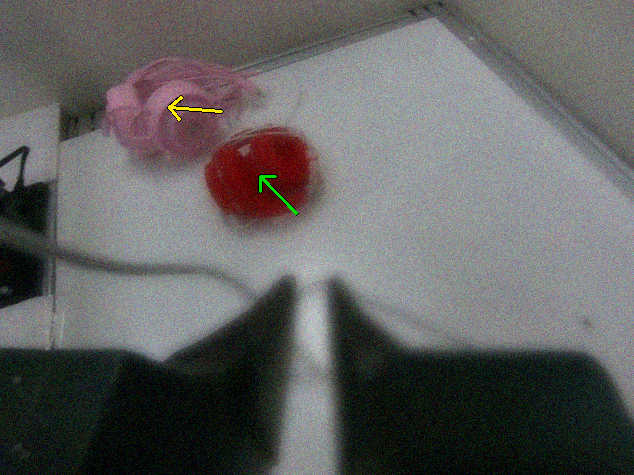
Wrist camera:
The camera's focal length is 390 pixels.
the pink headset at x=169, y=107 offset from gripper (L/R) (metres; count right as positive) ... -0.201
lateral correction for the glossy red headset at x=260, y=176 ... left
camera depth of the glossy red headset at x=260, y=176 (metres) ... 0.470
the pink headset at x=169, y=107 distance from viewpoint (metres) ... 0.507
